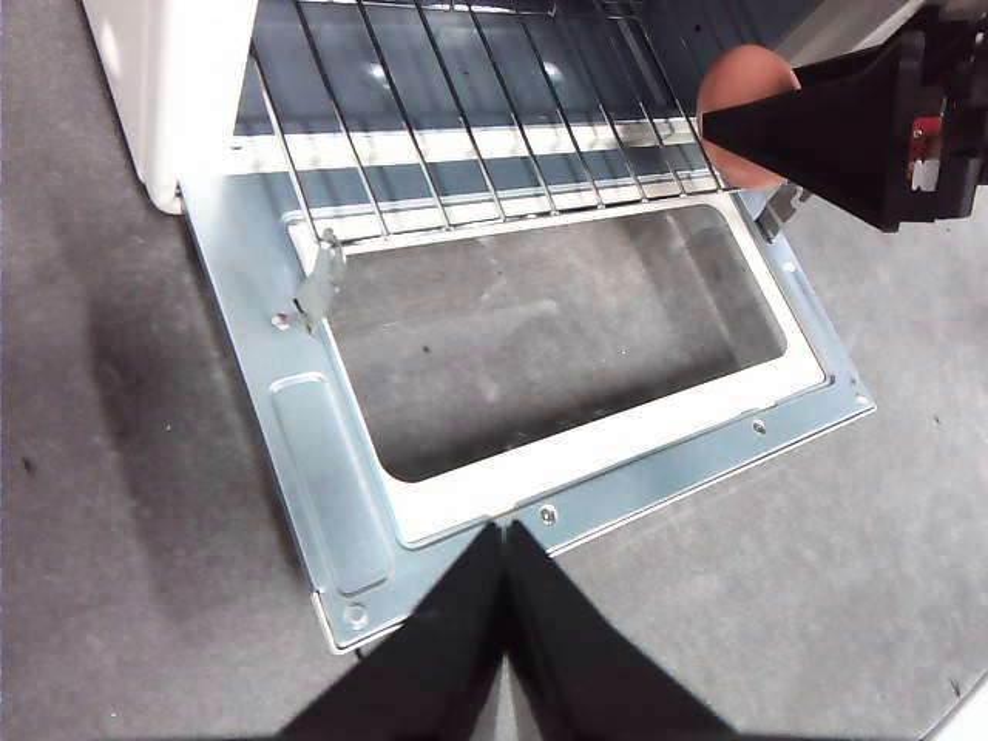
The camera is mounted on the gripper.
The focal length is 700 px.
how far should the hand go to the side and up or down to be in front of the reddish-brown egg
Answer in millimetres. No need to be exact. Don't use digits. right by ninety-eight millimetres / up by eighty-four millimetres
Would the hand remain short of the reddish-brown egg following a 400 millimetres forward move along its axis? Return a boolean. false
